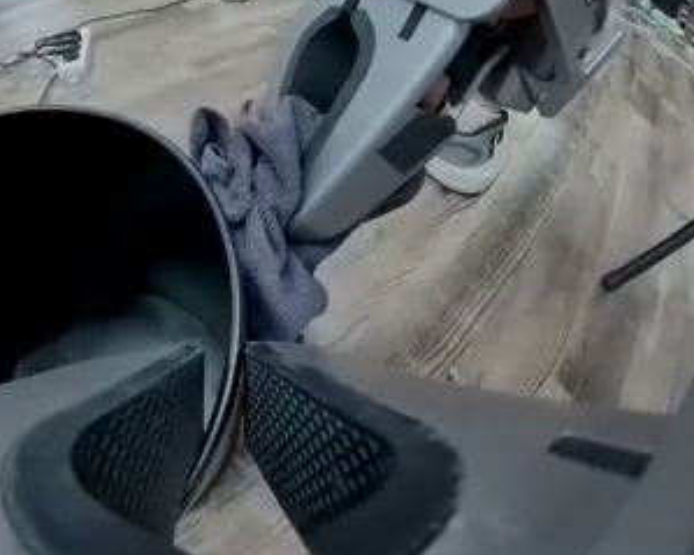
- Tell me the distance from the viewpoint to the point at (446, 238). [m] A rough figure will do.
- 0.48 meters
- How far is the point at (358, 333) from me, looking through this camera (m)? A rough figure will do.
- 0.39 meters
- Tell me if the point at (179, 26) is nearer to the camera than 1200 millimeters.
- yes
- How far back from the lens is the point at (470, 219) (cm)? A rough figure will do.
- 50 centimeters
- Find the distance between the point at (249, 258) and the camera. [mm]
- 127 millimeters
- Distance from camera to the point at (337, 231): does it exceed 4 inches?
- yes
